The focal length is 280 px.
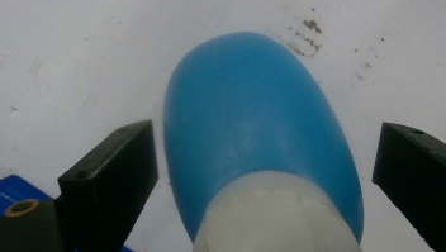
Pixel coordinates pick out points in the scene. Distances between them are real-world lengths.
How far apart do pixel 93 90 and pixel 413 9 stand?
26.8 cm

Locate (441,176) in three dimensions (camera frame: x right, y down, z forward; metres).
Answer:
(0.057, 0.013, 0.068)

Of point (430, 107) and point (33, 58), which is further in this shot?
point (33, 58)

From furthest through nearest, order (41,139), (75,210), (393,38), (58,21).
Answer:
1. (41,139)
2. (58,21)
3. (393,38)
4. (75,210)

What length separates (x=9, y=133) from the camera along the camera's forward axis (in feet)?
0.857

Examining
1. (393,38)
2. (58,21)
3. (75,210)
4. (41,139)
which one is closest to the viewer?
(75,210)

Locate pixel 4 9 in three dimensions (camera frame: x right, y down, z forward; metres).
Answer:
(-0.179, -0.096, 0.235)

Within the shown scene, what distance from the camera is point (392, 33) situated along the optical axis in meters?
0.207

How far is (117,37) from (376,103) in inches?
8.70

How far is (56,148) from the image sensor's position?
10.22 inches

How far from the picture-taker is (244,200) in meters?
0.044

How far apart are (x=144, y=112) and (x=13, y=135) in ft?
0.419

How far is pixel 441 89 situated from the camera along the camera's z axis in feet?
0.696

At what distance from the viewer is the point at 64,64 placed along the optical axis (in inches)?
9.49

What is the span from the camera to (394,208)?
23.9cm

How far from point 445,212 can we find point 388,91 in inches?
6.94

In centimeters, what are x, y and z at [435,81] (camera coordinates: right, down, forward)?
(17.2, -3.6, 21.1)

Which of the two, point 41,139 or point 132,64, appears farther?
point 41,139

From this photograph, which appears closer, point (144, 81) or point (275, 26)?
point (275, 26)

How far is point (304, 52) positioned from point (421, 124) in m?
0.116

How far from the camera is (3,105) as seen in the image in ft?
0.839

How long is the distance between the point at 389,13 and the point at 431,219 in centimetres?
18.8

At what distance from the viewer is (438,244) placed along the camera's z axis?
0.229 ft
